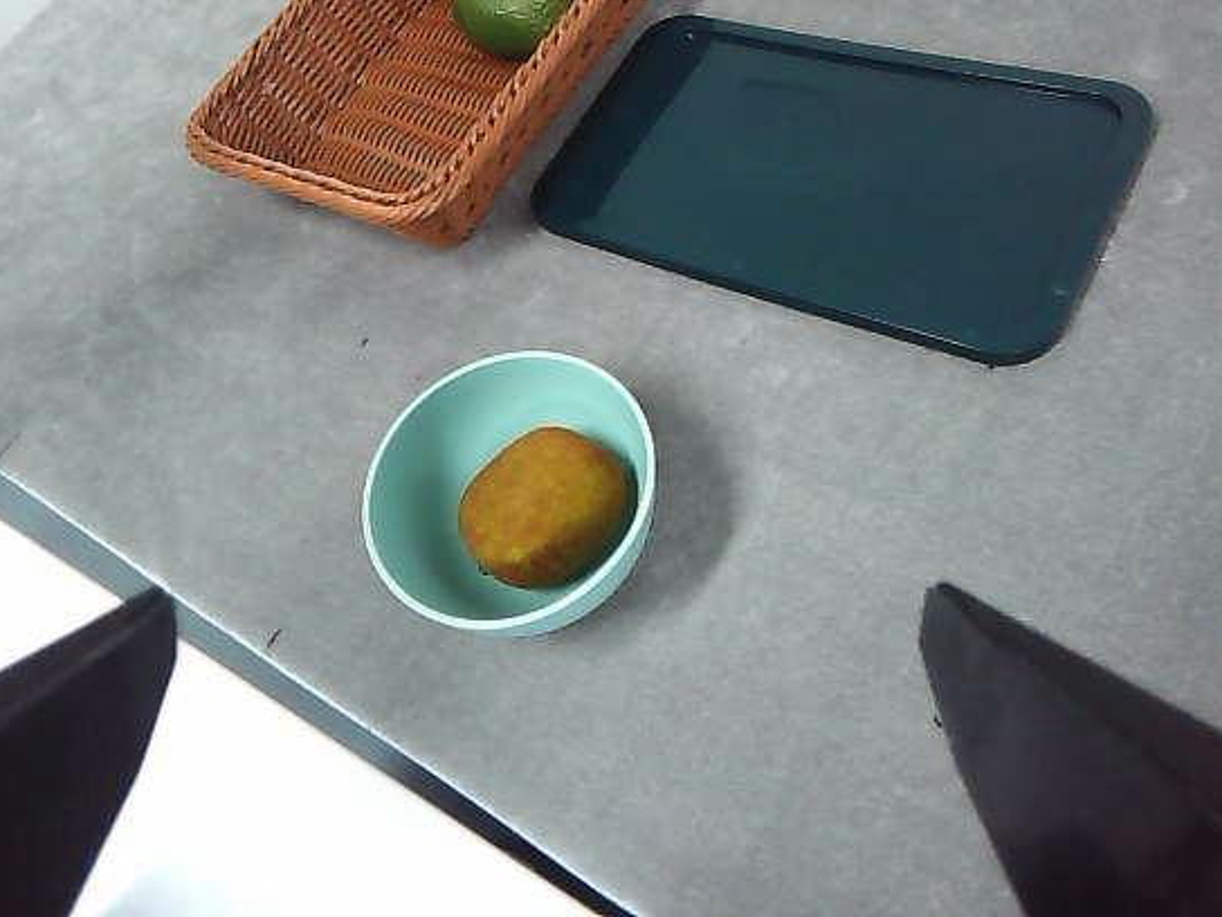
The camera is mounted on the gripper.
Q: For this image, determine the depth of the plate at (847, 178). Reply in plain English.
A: The camera is 491 mm from the plate at (847, 178).
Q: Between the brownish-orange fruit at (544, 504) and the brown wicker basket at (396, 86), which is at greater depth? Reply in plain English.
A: The brown wicker basket, it's more distant.
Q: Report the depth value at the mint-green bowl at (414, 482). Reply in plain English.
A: It's 428 mm away.
